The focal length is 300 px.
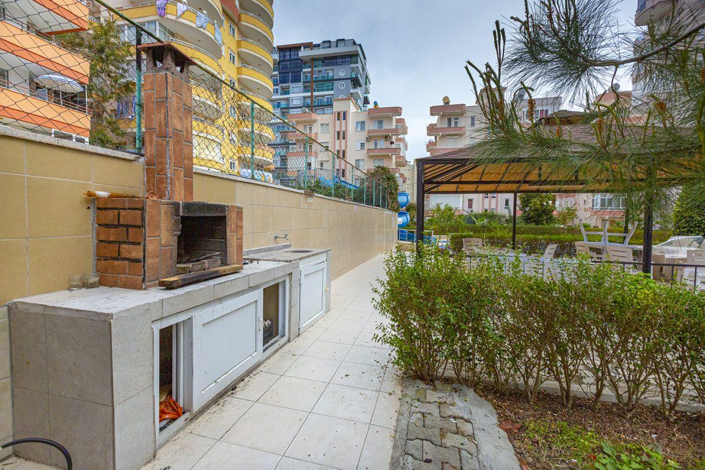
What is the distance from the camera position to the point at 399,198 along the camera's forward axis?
18.3 metres

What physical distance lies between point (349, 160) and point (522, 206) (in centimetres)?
1918

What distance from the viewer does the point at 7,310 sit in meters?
1.50

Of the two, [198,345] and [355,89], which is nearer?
[198,345]

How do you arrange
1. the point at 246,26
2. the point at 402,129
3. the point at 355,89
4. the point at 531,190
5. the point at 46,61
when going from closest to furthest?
the point at 46,61
the point at 531,190
the point at 246,26
the point at 402,129
the point at 355,89

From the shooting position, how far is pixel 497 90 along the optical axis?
6.41ft

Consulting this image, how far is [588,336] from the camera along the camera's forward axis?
78.9 inches

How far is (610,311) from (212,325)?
2649mm

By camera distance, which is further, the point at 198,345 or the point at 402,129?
the point at 402,129

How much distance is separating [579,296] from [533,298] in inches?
10.9

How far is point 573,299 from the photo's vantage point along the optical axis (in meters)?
2.01

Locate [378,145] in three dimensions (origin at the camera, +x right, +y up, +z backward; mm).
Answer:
(2637, 9245, -30750)

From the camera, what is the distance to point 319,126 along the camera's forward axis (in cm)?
3234

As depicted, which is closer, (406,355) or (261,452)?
(261,452)

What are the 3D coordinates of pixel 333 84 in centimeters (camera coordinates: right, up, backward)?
(-272, 2141, -4250)

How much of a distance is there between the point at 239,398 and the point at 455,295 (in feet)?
5.85

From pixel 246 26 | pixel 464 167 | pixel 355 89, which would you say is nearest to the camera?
pixel 464 167

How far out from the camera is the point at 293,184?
16.2 feet

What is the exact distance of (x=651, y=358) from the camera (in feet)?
6.42

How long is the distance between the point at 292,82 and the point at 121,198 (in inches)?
2080

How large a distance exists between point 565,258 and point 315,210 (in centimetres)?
395

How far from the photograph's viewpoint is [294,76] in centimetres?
4806

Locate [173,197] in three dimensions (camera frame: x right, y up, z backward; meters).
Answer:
(-1.32, 0.27, -2.19)
